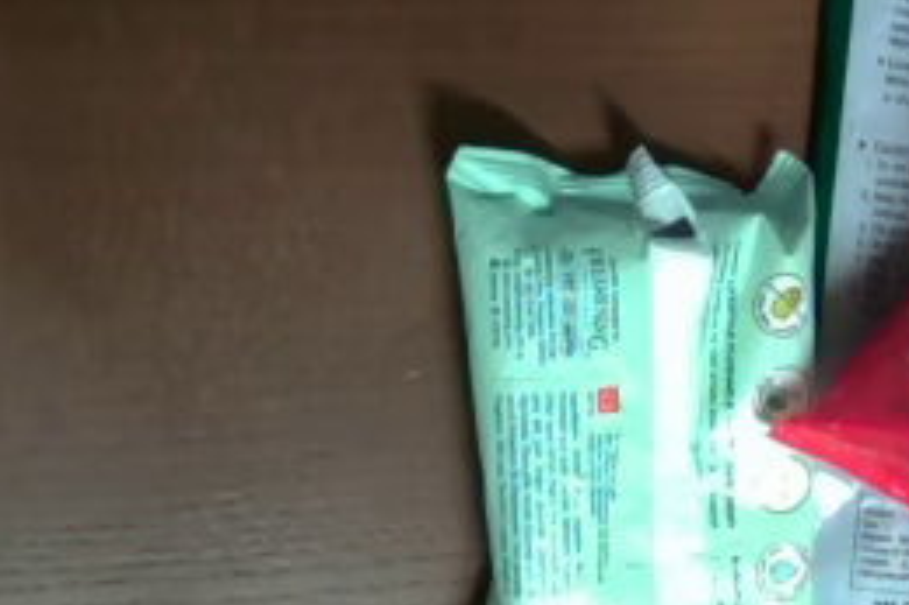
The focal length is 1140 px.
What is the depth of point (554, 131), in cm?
24.1
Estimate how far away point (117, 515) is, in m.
0.224
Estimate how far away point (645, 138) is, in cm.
24.7
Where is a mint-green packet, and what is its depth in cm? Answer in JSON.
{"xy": [634, 271], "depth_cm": 22.1}
